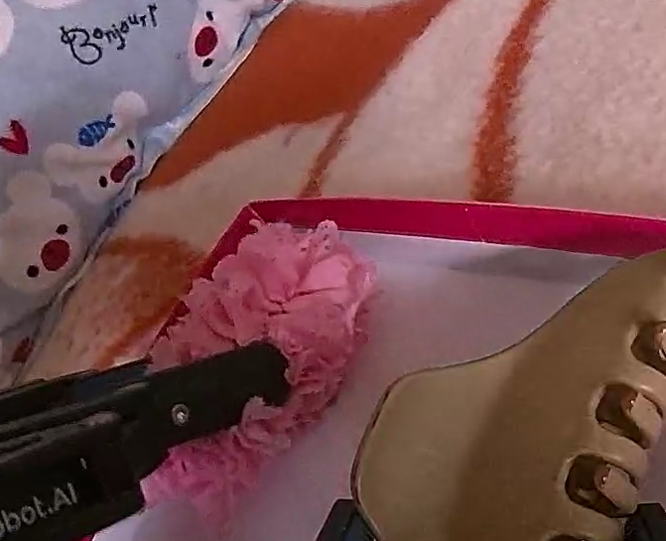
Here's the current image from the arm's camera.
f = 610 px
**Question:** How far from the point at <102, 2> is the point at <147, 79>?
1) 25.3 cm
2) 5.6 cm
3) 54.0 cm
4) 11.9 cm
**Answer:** 2) 5.6 cm

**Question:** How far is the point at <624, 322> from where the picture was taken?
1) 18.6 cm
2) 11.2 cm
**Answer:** 2) 11.2 cm

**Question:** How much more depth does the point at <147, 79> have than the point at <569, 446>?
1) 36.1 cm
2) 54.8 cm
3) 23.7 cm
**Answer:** 3) 23.7 cm

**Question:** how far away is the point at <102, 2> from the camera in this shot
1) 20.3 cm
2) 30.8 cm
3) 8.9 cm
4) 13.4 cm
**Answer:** 2) 30.8 cm

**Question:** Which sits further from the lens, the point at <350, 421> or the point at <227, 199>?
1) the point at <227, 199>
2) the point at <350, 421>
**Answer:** 1) the point at <227, 199>

